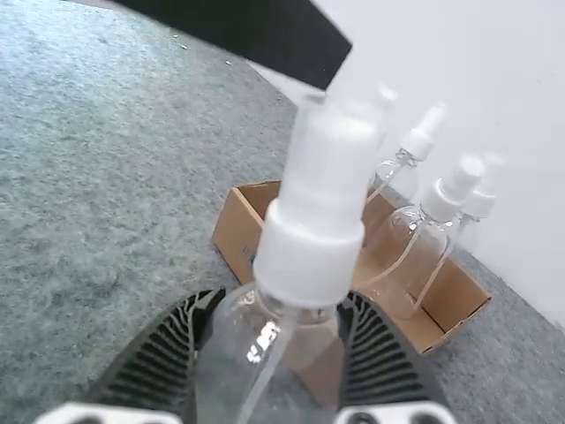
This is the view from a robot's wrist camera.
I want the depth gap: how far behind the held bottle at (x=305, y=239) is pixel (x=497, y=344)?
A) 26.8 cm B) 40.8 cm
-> A
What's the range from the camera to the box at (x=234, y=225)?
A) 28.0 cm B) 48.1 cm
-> A
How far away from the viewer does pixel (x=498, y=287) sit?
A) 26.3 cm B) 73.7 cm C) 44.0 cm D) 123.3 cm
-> C
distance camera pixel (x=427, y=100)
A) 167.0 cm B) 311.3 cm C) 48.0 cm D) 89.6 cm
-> C
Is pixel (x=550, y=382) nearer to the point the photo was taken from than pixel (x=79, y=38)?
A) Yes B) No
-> A
